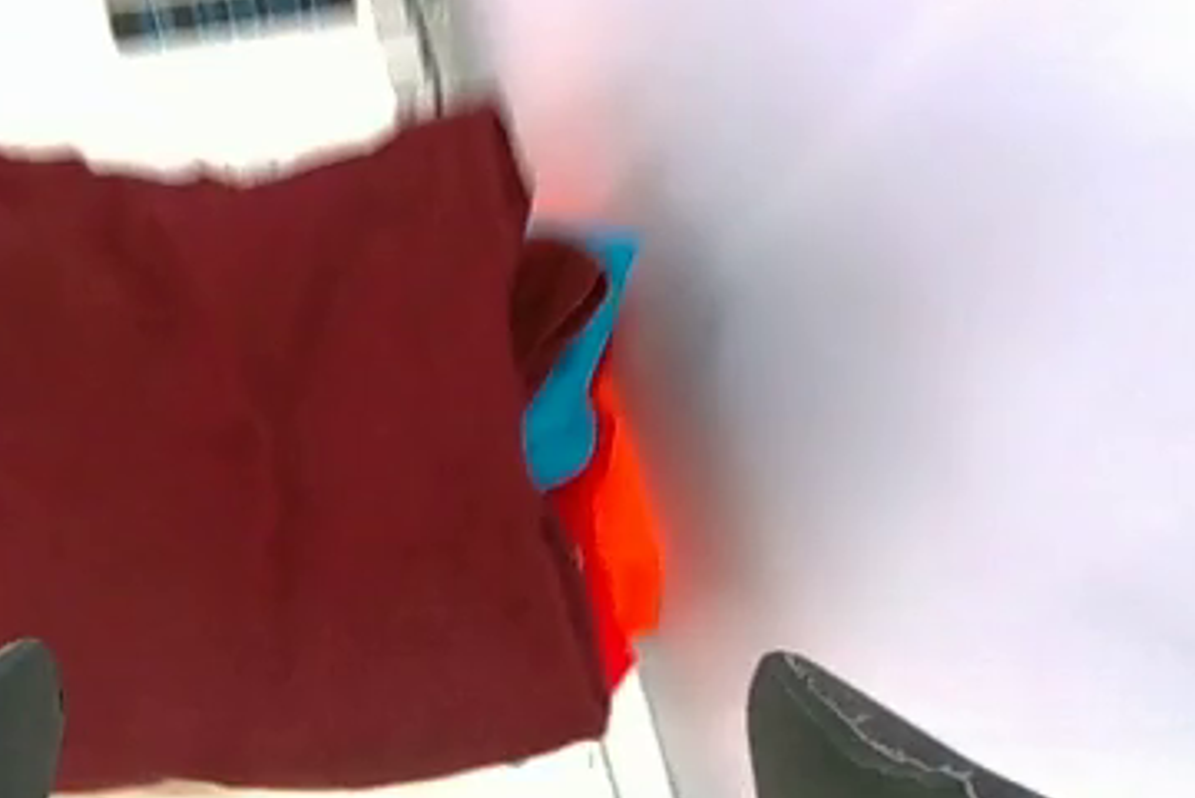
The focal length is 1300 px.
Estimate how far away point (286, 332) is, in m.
0.395
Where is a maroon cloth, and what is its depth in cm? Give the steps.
Position in the image: (183, 432)
Edges: (203, 179), (236, 784)
Size in pixels = √((236 − 203)² + (784 − 179)²) = 606 px
Real size ≈ 18.9 cm
Distance from the camera = focal length × real size ÷ size in pixels = 1300 × 18.9 ÷ 606 = 40.5 cm
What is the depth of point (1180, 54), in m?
0.216
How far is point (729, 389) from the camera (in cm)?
42.2
